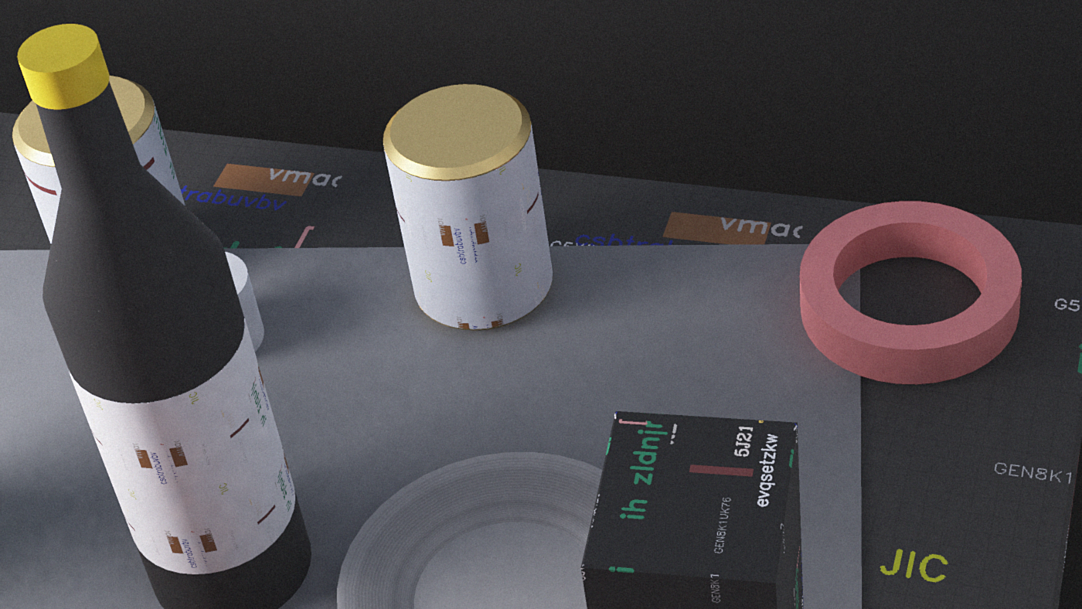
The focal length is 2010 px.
**Question:** Depth of the can at 470,205 from the viewer?
1: 98.4 centimeters 2: 154.8 centimeters
**Answer:** 1

**Question:** Along the optical axis, what's the offset from the spot at 1020,90 to the spot at 22,83?
1: 121.9 centimeters 2: 57.4 centimeters 3: 27.0 centimeters
**Answer:** 3

**Question:** How far is the bottle at 160,353 to the spot at 428,290?
1: 44.5 centimeters 2: 14.2 centimeters 3: 78.7 centimeters 4: 25.2 centimeters
**Answer:** 4

**Question:** Given 60 centimeters, is the spot at 227,558 nearer the camera than that?
1: Yes 2: No
**Answer:** 2

**Question:** What's the camera depth reading for the bottle at 160,353?
1: 139.8 centimeters 2: 46.2 centimeters 3: 80.4 centimeters
**Answer:** 3

**Question:** Depth reading at the spot at 868,399?
1: 206.4 centimeters 2: 432.6 centimeters 3: 98.4 centimeters
**Answer:** 3

**Question:** What is the distance between the camera and the spot at 428,290?
1: 53.2 centimeters 2: 201.6 centimeters 3: 103.6 centimeters
**Answer:** 3

